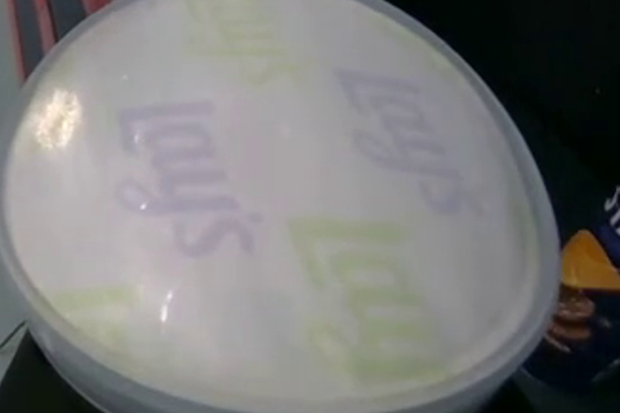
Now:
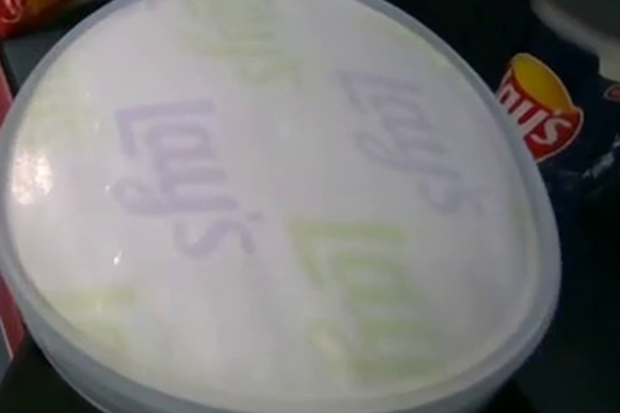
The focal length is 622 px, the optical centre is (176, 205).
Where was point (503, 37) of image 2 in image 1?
out of view
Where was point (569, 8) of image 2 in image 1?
out of view
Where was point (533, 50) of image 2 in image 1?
out of view
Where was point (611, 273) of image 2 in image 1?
out of view
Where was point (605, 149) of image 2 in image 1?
out of view
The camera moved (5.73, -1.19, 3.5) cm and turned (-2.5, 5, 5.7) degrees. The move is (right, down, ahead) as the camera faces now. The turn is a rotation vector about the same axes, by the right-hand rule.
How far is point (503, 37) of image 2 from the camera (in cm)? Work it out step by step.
Match in image 1: out of view, so can't triangulate
Depth ≈ 41.5 cm
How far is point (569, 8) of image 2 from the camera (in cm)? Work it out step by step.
Match in image 1: out of view, so can't triangulate
Depth ≈ 23.4 cm
